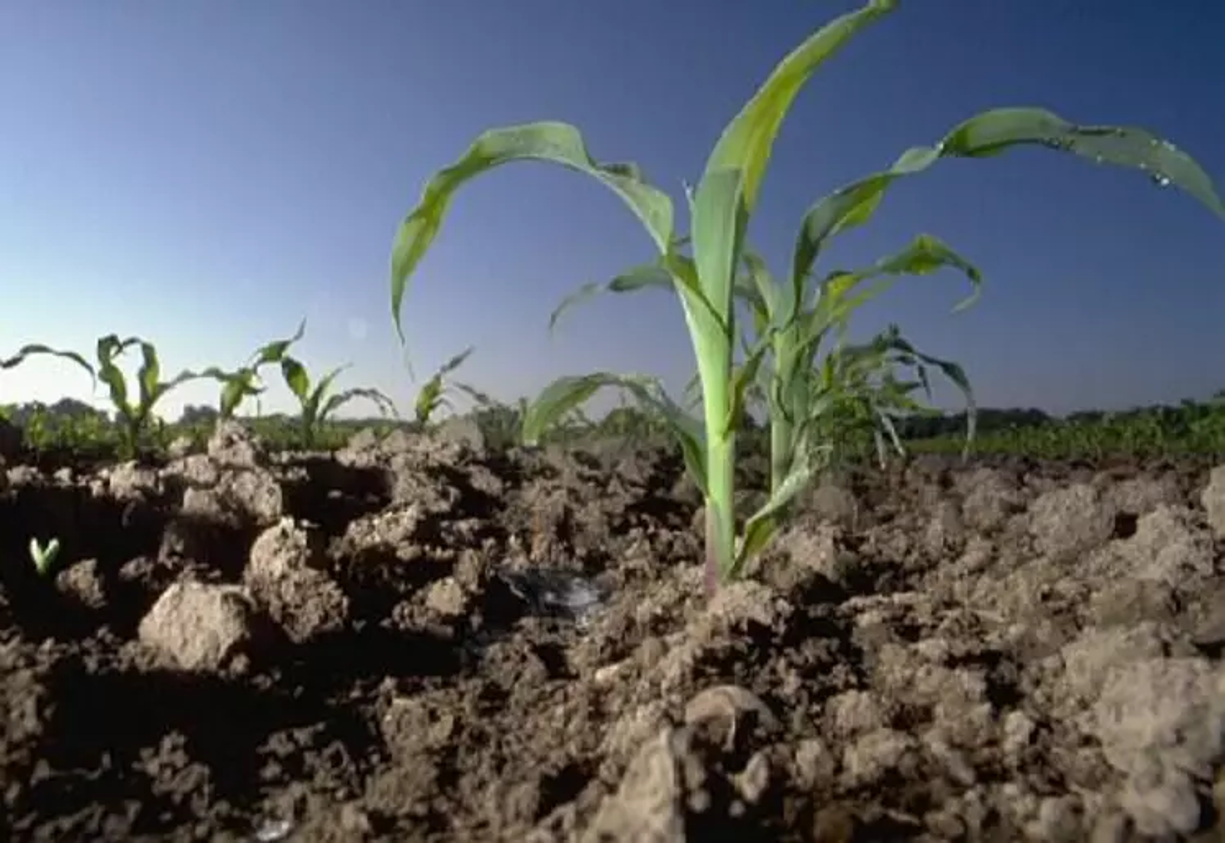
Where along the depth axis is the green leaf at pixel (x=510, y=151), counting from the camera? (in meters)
0.669 meters
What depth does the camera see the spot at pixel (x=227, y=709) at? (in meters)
0.545 meters
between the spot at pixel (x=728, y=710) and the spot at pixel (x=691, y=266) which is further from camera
the spot at pixel (x=691, y=266)
